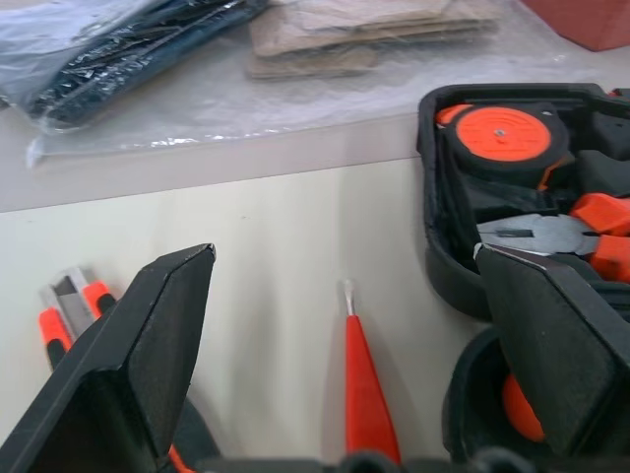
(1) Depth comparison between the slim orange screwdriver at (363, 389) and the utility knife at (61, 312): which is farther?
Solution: utility knife
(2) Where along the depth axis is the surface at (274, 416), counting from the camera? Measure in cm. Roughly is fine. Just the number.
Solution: 14
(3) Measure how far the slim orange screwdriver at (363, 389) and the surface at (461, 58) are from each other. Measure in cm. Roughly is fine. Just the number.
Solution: 25
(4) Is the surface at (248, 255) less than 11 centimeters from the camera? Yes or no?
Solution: no
